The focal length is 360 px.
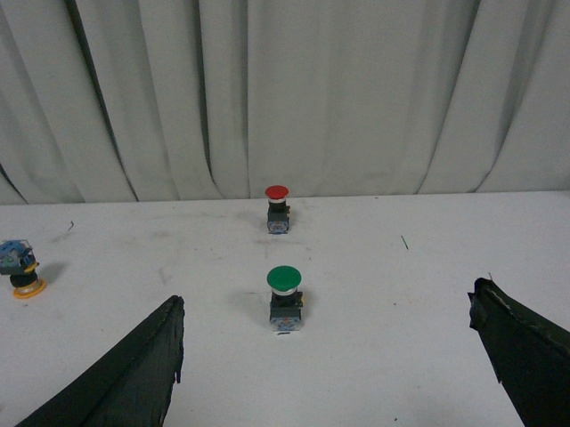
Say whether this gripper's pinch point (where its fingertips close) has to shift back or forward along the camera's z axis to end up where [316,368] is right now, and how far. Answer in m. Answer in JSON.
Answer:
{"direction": "forward", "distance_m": 0.277}

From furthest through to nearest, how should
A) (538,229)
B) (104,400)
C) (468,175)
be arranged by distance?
(468,175)
(538,229)
(104,400)

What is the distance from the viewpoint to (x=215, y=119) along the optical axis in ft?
1.97

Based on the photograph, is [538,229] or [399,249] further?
[538,229]

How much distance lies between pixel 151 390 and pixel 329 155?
0.60 m

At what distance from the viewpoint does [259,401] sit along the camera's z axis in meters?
0.35

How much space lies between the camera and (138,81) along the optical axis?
1.875ft

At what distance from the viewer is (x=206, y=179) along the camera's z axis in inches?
26.65

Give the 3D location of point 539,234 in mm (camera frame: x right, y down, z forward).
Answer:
(420, 28, 582)

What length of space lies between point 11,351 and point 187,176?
0.38m

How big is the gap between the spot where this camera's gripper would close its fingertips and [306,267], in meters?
0.43

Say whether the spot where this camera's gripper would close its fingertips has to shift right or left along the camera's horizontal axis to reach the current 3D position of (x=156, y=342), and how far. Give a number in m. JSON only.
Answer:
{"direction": "left", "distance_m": 0.037}

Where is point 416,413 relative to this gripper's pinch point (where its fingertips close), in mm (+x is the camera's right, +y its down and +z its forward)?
(116, 163, 233)

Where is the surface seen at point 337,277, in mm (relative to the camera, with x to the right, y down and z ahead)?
(73, 85, 502)

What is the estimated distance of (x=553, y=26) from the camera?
1.714ft

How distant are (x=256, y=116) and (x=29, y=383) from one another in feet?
1.54

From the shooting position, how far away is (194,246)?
577 millimetres

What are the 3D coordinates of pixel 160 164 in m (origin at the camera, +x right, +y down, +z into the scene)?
(-0.232, -0.100, 0.659)

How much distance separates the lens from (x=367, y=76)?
22.42 inches

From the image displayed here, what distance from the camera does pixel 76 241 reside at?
1.968ft

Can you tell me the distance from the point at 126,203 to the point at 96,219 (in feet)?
0.23

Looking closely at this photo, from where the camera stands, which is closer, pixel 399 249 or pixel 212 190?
pixel 399 249

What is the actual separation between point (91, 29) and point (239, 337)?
493mm

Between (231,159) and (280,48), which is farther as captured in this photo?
(231,159)

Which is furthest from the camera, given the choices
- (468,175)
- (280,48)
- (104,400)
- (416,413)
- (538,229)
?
(468,175)

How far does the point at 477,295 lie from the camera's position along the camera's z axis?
0.10 m

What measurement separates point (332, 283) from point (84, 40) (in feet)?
1.76
